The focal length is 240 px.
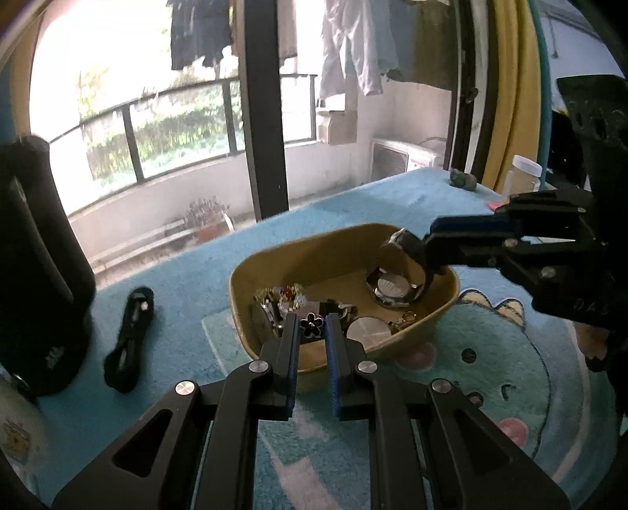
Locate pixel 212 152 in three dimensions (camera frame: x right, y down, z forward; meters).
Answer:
(-0.720, -0.769, 1.557)

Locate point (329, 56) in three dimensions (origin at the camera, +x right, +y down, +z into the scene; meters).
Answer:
(0.105, -1.168, 1.050)

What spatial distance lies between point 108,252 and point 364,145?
2.36 metres

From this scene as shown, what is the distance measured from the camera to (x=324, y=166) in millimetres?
2026

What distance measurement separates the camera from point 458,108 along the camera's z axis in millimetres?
667

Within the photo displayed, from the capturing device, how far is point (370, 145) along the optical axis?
84.14 inches

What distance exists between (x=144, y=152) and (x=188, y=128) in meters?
0.35

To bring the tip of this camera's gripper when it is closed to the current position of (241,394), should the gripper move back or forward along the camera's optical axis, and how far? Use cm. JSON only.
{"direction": "back", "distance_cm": 6.7}

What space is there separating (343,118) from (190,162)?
1294 mm

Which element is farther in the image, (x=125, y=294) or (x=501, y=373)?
(x=125, y=294)

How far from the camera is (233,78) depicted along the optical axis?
51.76 inches

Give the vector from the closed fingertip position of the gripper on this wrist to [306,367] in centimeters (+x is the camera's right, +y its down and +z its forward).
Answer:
(-0.3, 4.4, 3.0)

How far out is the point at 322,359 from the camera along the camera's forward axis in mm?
166

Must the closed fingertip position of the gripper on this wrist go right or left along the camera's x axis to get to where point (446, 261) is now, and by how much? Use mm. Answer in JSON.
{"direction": "right", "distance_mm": 75}

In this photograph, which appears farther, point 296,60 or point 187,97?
point 296,60

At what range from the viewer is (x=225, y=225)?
152.9cm

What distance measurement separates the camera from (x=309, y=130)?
1.92 m

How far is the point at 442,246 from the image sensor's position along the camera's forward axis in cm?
11.7

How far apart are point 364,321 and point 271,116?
372mm

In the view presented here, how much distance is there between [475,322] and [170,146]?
6.004ft

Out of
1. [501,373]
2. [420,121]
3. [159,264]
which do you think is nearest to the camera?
[501,373]

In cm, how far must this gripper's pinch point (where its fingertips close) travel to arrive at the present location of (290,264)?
8.6

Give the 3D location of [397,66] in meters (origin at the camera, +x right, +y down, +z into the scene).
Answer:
(0.453, -0.993, 0.915)

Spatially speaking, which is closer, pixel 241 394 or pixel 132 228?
pixel 241 394

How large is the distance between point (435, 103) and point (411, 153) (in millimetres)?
496

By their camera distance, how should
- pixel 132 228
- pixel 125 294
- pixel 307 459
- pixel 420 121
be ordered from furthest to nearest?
pixel 420 121
pixel 132 228
pixel 125 294
pixel 307 459

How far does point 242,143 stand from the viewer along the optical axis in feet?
5.40
